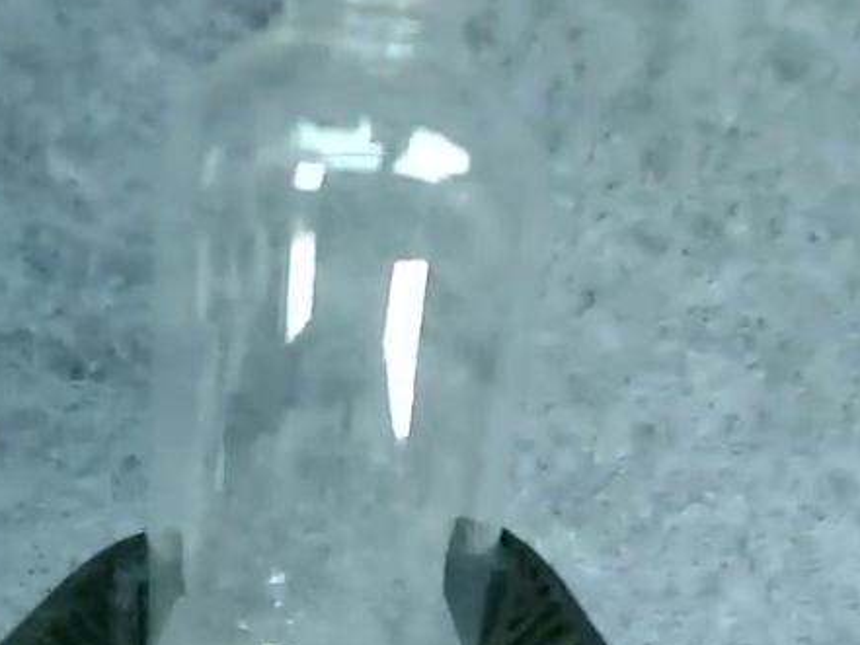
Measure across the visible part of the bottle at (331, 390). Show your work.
True span ≈ 5.5 cm
Edge pixels: (155, 382), (509, 399)
Span in the image = √((509 − 155)² + (399 − 382)²) = 354 px
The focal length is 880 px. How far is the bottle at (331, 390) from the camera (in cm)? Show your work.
Distance from the camera = focal length × true span / span in the image = 880 × 5.5 / 354 = 13.7 cm
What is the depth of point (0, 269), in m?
0.129
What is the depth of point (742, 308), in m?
0.143
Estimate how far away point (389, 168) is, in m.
0.123
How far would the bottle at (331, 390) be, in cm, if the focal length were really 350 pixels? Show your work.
Distance from the camera = focal length × true span / span in the image = 350 × 5.5 / 354 = 5.4 cm
